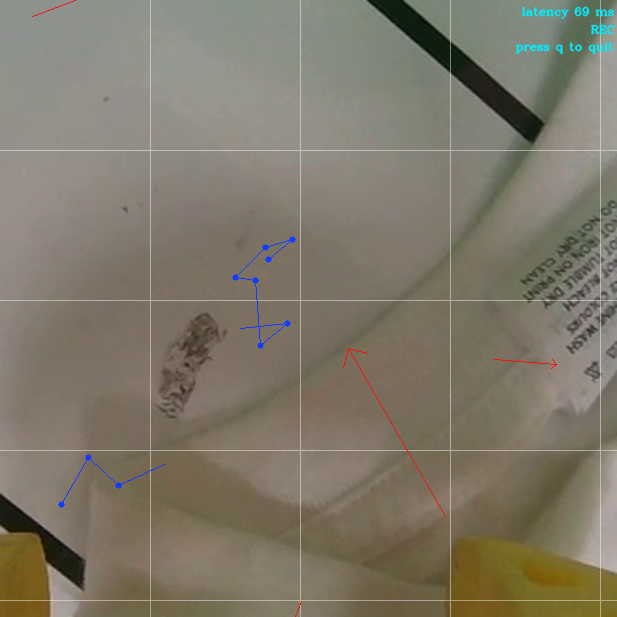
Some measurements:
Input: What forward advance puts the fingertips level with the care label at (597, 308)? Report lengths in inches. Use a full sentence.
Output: The care label at (597, 308) lies ahead of the gripper tips, along the gripper axis, by 1.5 inches.
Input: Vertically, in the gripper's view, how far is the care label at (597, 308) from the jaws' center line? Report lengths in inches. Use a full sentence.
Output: From the hand camera's perspective, the care label at (597, 308) is offset from the gripper centerline by 0.7 inches up.
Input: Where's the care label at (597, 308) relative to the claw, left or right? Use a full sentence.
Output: To bring the tool in line with the care label at (597, 308), nudge it right.
